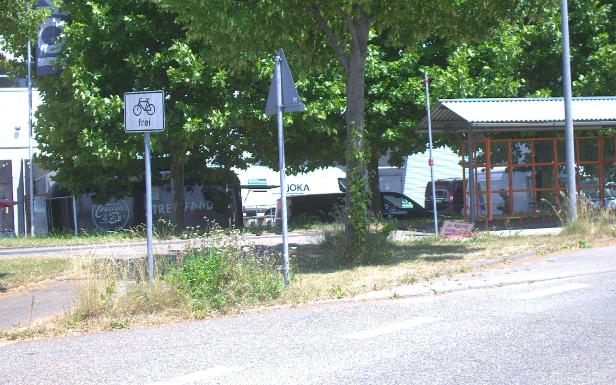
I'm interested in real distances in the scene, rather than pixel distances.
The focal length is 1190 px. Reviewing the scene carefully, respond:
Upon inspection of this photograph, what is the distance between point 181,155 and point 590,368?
22.8 m

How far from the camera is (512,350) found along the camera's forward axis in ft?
32.4

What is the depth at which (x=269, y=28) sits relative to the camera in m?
16.5

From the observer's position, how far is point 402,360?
9395mm

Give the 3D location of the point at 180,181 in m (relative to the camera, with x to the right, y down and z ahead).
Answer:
(-3.32, -0.29, 30.85)

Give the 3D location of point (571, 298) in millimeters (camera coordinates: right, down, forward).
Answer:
(2854, 1138, 12903)

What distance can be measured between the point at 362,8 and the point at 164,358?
779 cm

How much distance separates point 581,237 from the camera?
20.5 meters

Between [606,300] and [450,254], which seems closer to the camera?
[606,300]

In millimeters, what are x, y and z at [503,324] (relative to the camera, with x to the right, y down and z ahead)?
(1816, 1222, 11051)

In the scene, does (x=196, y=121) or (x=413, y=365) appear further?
(x=196, y=121)

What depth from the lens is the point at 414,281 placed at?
562 inches

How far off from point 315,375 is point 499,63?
2045cm

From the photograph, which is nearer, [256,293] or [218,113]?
[256,293]

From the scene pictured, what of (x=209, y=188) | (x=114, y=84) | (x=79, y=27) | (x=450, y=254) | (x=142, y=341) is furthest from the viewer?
(x=209, y=188)

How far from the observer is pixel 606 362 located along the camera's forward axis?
29.9 feet

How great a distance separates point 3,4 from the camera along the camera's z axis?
48.9ft

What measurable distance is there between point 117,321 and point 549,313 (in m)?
4.40

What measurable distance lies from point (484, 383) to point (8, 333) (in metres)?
5.51

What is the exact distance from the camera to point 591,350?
31.8 ft

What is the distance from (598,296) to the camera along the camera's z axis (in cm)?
1306

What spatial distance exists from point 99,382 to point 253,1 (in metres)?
8.67

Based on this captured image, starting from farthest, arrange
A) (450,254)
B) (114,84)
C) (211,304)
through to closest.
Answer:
(114,84) > (450,254) > (211,304)
